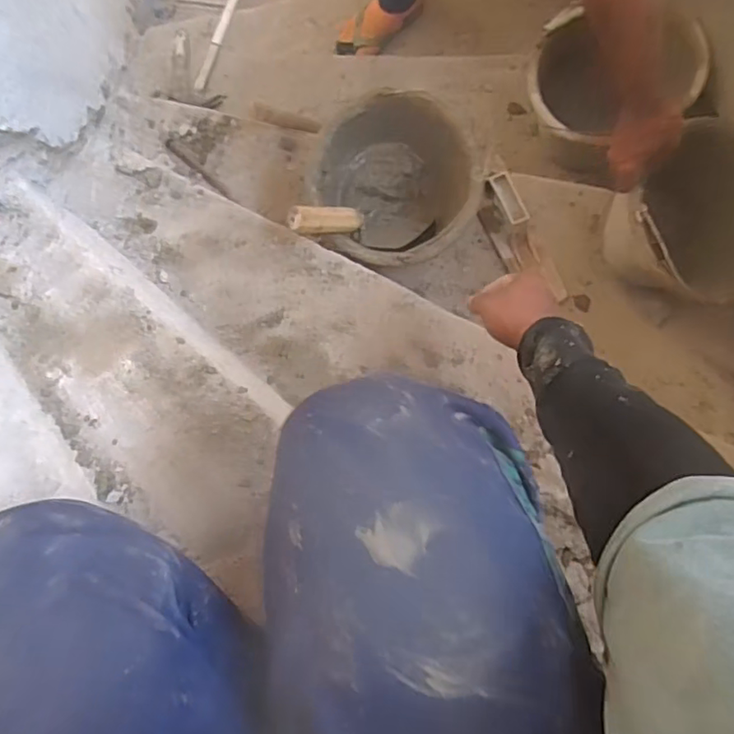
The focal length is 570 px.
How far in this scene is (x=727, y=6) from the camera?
0.939 meters

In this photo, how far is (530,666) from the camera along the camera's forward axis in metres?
0.304

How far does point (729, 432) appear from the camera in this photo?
924 mm

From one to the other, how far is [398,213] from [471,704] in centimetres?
82.8

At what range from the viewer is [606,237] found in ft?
2.972

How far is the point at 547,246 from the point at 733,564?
31.70 inches

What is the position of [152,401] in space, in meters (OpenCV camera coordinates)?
(-0.237, 0.039, 0.634)

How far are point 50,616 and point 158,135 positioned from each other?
900 millimetres

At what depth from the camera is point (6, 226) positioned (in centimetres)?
64.3

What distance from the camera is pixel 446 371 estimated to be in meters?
0.803

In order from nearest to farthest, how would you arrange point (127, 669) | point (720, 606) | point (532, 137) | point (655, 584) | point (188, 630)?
1. point (720, 606)
2. point (655, 584)
3. point (127, 669)
4. point (188, 630)
5. point (532, 137)

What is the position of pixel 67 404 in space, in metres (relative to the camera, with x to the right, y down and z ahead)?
(-0.332, 0.042, 0.636)

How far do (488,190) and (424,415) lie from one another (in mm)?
774

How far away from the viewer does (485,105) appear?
121.1 centimetres

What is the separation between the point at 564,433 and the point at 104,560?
0.336m

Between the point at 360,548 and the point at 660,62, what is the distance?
3.747ft

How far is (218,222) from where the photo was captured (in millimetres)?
829

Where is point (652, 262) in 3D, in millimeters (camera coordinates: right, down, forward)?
(393, -145, 790)

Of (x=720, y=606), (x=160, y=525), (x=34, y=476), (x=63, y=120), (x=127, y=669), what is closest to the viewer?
(x=720, y=606)

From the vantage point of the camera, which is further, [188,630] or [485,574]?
[188,630]

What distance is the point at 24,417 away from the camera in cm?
58.6

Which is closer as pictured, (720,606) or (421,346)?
(720,606)

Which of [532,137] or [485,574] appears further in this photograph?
[532,137]
